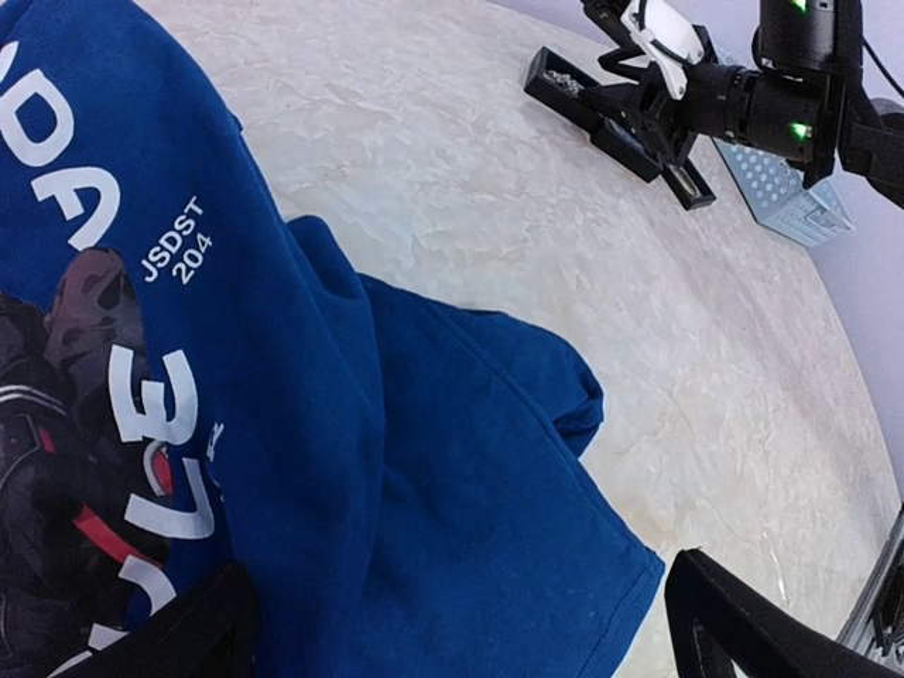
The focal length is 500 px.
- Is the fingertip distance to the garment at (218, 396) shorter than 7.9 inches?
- yes
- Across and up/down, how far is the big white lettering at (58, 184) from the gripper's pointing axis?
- 4.7 inches to the left and 3.2 inches up
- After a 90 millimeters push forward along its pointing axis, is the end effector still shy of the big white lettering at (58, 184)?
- no
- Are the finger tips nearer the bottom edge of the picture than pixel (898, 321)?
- yes
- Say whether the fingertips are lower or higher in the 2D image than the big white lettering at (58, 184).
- lower
